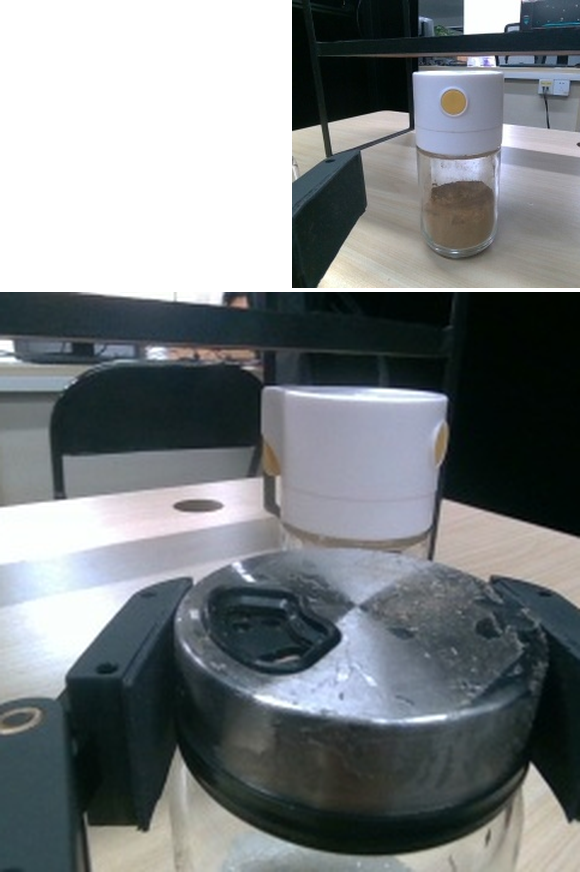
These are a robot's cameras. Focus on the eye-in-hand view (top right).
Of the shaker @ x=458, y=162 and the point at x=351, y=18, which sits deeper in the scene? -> point at x=351, y=18
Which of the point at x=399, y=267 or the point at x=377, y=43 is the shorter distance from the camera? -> point at x=399, y=267
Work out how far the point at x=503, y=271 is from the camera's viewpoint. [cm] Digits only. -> 18.3
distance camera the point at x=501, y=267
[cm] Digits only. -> 18.7
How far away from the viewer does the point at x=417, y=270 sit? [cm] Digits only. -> 18.9
